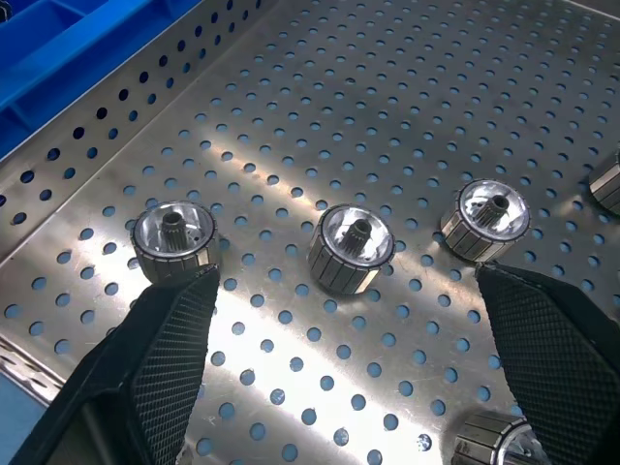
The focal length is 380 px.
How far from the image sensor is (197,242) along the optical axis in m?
0.174

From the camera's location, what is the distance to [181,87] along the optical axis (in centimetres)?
24.4

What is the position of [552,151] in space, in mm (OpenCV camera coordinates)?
(162, -53, 248)

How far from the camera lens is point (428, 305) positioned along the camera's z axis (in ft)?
0.631

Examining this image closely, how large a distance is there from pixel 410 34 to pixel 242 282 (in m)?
0.231

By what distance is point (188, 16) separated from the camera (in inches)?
8.77

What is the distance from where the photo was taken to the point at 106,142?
0.689 feet

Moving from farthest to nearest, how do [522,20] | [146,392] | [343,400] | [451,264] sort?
1. [522,20]
2. [451,264]
3. [343,400]
4. [146,392]

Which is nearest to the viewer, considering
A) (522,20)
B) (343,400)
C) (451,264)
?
(343,400)

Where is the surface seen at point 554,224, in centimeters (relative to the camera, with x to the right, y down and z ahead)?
(14.7, -0.5, 22.3)

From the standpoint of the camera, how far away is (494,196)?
0.193m

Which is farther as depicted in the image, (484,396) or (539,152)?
(539,152)

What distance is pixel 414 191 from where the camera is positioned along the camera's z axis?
0.225m

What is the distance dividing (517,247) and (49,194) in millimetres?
255

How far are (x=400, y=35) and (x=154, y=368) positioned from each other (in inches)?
11.78

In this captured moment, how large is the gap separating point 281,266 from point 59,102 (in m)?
0.133

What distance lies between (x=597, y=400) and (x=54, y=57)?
0.221m

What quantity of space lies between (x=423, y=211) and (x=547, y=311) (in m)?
0.150

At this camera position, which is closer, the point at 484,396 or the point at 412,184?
the point at 484,396

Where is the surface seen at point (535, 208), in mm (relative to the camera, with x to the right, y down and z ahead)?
(138, -14, 227)

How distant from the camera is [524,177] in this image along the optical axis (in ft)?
0.778

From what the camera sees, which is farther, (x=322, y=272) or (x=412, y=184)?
(x=412, y=184)

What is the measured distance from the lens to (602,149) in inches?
9.96
